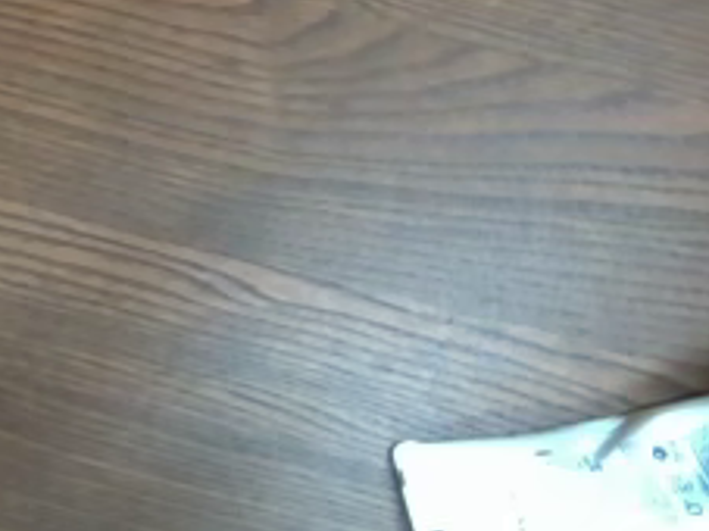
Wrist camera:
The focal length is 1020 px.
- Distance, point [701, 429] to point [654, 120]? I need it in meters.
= 0.14
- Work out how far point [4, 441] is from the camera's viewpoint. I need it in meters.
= 0.42
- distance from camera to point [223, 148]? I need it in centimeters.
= 45
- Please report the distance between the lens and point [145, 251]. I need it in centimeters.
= 44
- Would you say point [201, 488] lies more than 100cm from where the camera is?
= no
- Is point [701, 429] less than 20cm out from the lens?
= no
